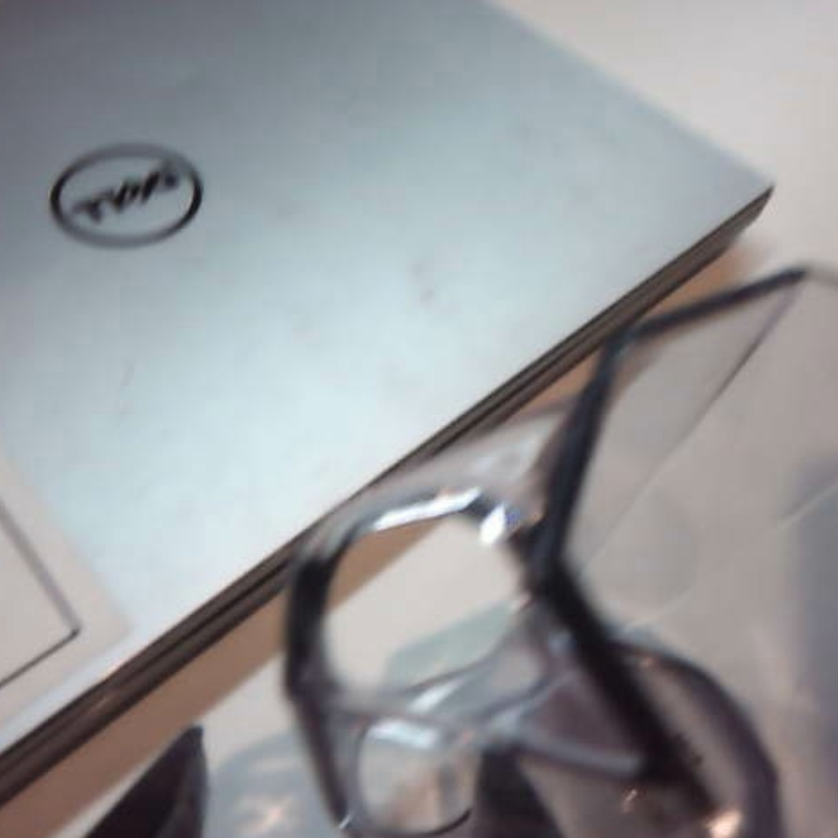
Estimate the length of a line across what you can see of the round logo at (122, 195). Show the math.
Actual size ≈ 4.0 cm
Endpoints: (50, 195), (201, 195)
Size in pixels = 201 - 50 = 151 px
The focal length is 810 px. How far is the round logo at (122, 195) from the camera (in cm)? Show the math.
Depth = focal length * actual size / size in pixels = 810 * 4.0 / 151 = 21.5 cm
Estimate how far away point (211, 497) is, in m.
0.175
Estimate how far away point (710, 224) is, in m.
0.243
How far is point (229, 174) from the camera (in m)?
0.235
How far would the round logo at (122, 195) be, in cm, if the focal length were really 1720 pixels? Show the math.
Depth = focal length * actual size / size in pixels = 1720 * 4.0 / 151 = 45.6 cm
